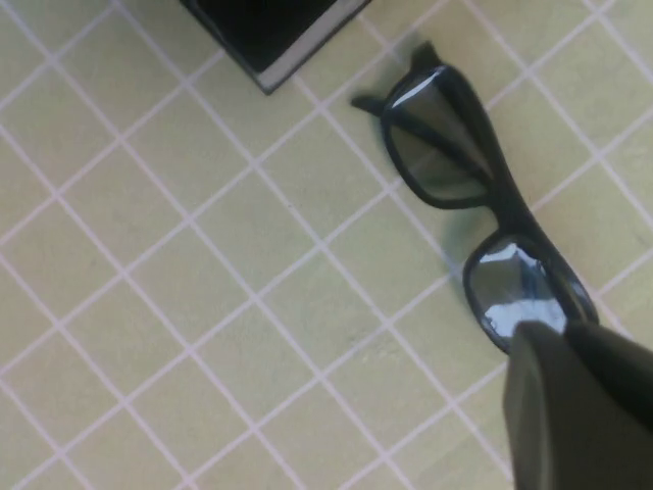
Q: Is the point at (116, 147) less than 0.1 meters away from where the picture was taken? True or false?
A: false
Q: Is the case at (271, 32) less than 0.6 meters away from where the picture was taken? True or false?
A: true
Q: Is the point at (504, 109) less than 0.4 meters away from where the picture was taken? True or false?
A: true
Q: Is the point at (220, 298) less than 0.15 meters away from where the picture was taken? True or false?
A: false
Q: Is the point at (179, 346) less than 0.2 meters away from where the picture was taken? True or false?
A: false
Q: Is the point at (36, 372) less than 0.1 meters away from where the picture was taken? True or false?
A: false
